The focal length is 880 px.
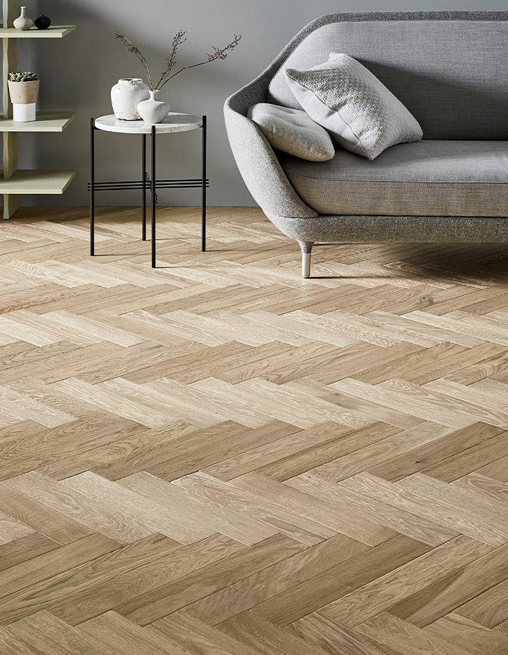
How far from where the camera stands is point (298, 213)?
3080mm

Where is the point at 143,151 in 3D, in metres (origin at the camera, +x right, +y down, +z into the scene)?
(-0.48, -0.76, 3.78)

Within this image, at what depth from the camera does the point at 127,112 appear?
3445mm

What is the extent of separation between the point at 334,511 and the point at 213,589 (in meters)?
0.34

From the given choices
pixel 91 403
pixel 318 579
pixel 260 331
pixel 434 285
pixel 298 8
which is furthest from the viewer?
pixel 298 8

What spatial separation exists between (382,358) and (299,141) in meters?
0.92

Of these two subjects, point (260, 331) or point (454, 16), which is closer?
point (260, 331)

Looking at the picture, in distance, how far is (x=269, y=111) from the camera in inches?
125

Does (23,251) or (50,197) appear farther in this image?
(50,197)

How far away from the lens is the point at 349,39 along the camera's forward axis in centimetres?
369

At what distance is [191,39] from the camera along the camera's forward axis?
4.31 metres

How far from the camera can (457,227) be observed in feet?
10.1

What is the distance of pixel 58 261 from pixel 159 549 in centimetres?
203

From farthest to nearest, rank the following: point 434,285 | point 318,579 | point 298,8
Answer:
point 298,8 → point 434,285 → point 318,579

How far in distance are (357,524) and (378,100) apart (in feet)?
6.73

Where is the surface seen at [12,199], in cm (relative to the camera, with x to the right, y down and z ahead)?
(-116, -61, 421)

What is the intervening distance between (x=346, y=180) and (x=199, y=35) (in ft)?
5.47

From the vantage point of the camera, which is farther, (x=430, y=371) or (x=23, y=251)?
(x=23, y=251)

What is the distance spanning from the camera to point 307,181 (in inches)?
121

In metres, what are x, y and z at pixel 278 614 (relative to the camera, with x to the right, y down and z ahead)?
(0.04, 0.47, 1.44)

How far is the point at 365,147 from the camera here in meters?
3.18

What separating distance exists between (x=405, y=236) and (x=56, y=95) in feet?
7.04

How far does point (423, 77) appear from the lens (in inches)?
145
